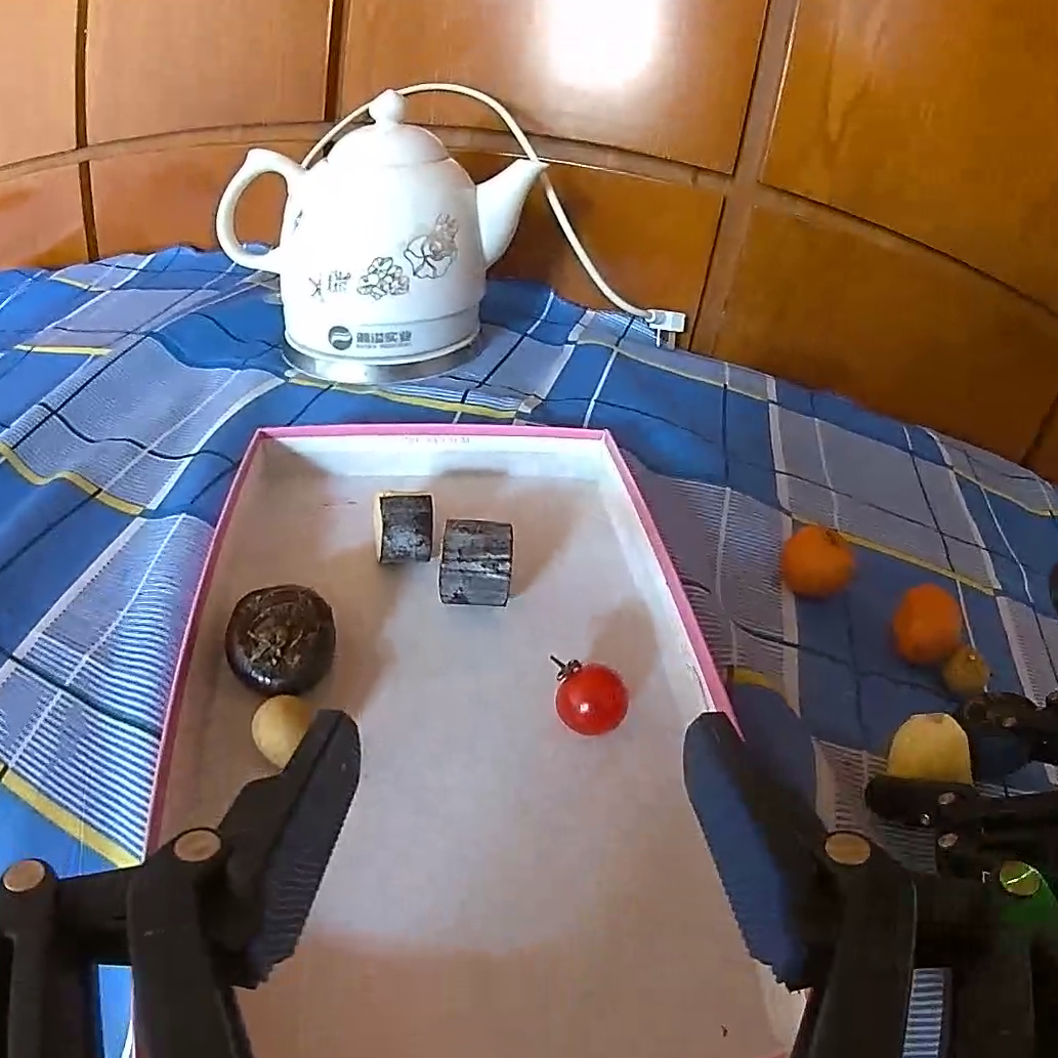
[request] narrower than 5 cm, the red tomato at <589, 702>? True or false?
[reply] true
[request] closer one? the dark round fruit at <282, 628> / the shallow pink-rimmed white tray at <521, 951>
Reply in plain English.
[reply] That would be the shallow pink-rimmed white tray.
[request] Please report the distance between the lens and the dark cylindrical chunk at <475, 554>. Reply in plain English.
[reply] That's 24.8 cm.
[request] What gripper opening do I need for the dark cylindrical chunk at <475, 554>? Reply in plain English.
[reply] Close to 2.8 cm.
[request] Now find how far the dark cylindrical chunk at <475, 554> is from the dark round fruit at <282, 628>. Reply in plain English.
[reply] Straight line: 8.1 cm.
